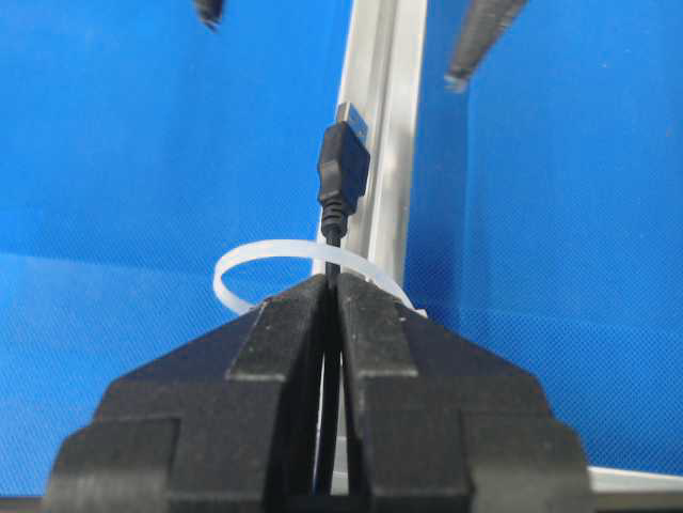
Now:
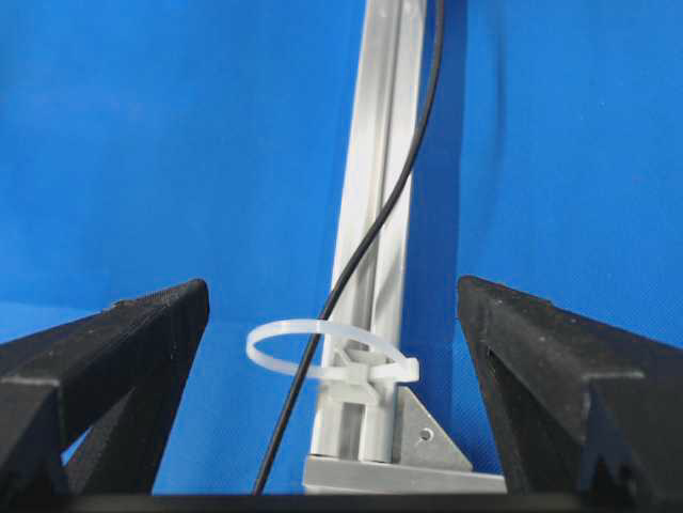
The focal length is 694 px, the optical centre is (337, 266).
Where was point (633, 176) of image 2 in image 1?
[664, 130]
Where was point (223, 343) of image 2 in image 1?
[182, 299]
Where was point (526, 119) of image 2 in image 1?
[542, 63]
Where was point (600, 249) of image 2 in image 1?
[629, 207]
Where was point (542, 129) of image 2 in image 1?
[561, 75]
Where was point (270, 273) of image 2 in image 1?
[242, 219]
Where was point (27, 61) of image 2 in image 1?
out of view
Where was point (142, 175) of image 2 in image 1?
[93, 105]
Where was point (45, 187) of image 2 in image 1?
out of view
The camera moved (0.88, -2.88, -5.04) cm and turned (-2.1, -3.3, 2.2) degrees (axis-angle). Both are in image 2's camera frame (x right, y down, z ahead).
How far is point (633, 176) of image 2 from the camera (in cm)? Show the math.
Match in image 1: (664, 130)
Lens distortion: small
Without the rotation = (664, 130) rotated by (2.1, 3.3, -2.2) degrees = (711, 85)
Parallax in y = 85 - 176 = -91 px
Pixels from centre = 85 - 266 = -181 px
Depth = (focal length · move down - pixels from centre · move ahead) / parallax = (694 · (-2.88) - (-181) · (-5.04)) / (-91) = (-1998.72 - 912.24) / (-91) = -2910.96 / (-91) = 32.0 cm
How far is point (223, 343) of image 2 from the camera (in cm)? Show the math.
Match in image 1: (182, 299)
Lens distortion: small
Without the rotation = (182, 299) rotated by (2.1, 3.3, -2.2) degrees = (225, 278)
Parallax in y = 278 - 343 = -65 px
Pixels from centre = 278 - 266 = 12 px
Depth = (focal length · move down - pixels from centre · move ahead) / parallax = (694 · (-2.88) - 12 · (-5.04)) / (-65) = (-1998.72 - (-60.48)) / (-65) = -1938.24 / (-65) = 29.8 cm
